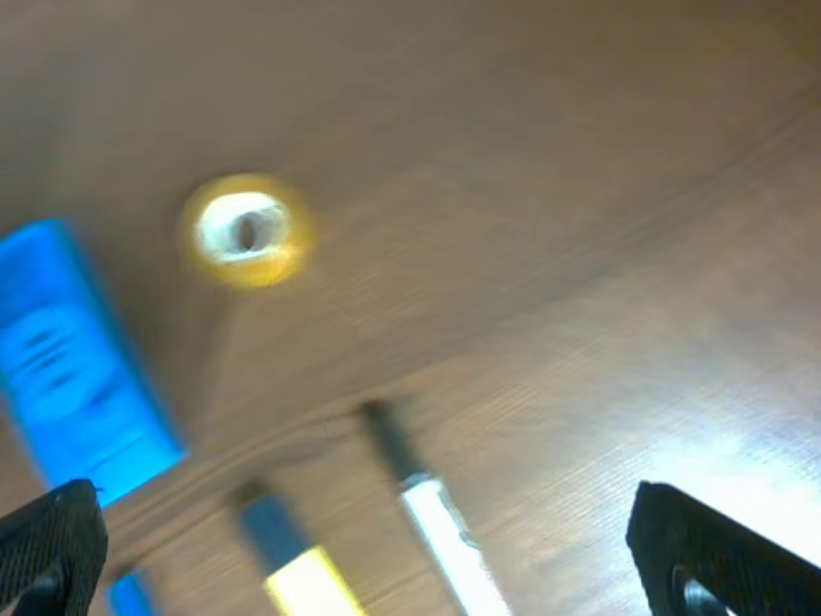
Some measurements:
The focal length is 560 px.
### With the gripper at the image centre, which of its sides is more likely to bump the blue case at x=40, y=325, right or left?
left

### If I slice the image with a vertical cut through the gripper, which piece, right or left, would contain the tape roll?
left

### If the blue case at x=40, y=325 gets towed away from the middle of the image, which side goes first, right or left?
left

